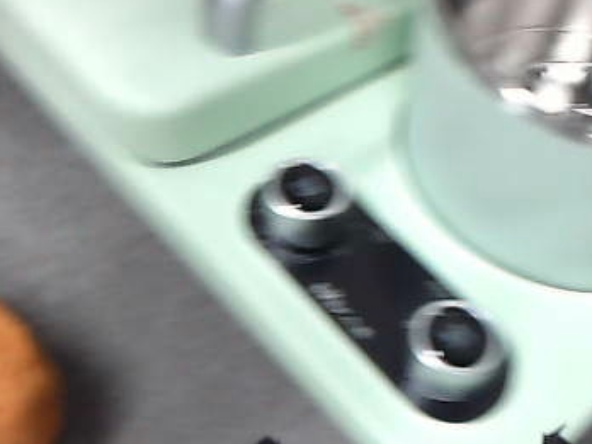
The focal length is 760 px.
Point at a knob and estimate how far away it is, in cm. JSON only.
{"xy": [301, 203], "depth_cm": 30.1}
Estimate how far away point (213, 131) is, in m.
0.321
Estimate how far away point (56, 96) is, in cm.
33.9
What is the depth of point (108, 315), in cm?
34.2
